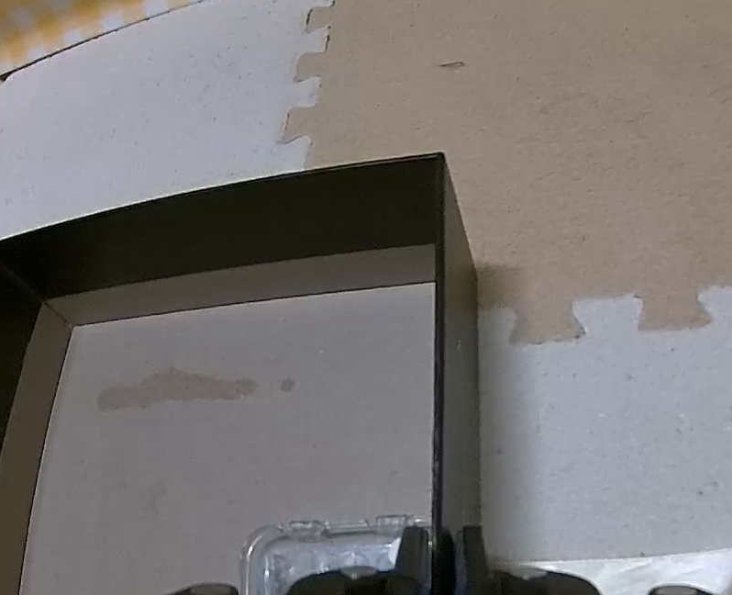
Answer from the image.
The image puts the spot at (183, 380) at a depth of 27 cm.
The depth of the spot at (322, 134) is 33 cm.
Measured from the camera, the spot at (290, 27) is 39 cm away.
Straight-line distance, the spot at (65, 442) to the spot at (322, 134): 19 cm.
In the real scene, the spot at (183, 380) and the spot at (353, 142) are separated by 13 cm, point to point.
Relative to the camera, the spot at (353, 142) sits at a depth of 32 cm.
